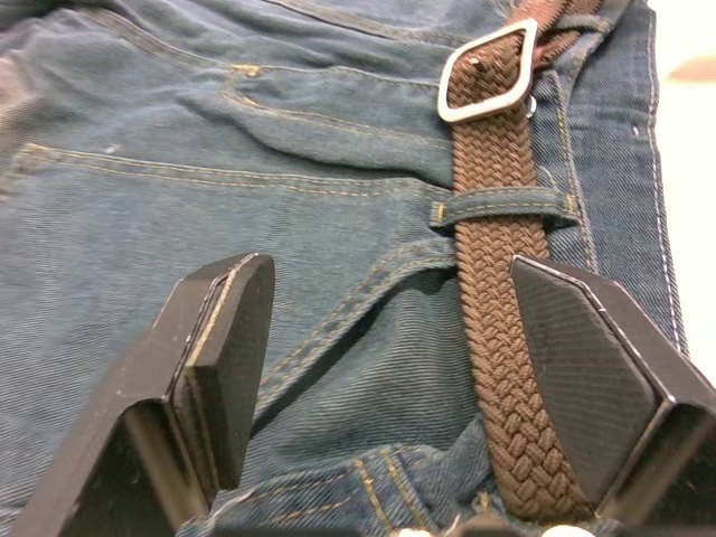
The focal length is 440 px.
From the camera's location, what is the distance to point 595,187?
5.91 inches

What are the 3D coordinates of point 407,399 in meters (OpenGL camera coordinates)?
(0.014, -0.035, -0.115)

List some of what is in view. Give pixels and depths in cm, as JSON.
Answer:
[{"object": "buckle", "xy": [489, 85], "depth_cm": 17.0}]

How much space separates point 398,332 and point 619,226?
8.1cm

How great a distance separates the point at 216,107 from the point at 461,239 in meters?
0.127

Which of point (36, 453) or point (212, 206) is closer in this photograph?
point (36, 453)

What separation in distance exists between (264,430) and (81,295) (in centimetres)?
8.2

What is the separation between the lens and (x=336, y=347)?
0.129 m

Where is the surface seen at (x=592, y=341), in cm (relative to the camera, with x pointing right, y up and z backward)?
(3.8, -1.2, -6.9)

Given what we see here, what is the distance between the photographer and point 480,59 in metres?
0.173

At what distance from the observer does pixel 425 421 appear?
0.114 metres

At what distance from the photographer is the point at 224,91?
20.4 centimetres

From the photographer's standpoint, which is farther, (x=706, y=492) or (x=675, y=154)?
(x=675, y=154)

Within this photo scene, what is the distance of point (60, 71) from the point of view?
213 mm

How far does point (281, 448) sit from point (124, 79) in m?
0.200

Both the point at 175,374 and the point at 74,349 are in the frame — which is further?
the point at 74,349

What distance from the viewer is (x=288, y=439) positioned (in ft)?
0.372

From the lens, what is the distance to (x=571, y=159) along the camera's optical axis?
0.156 m
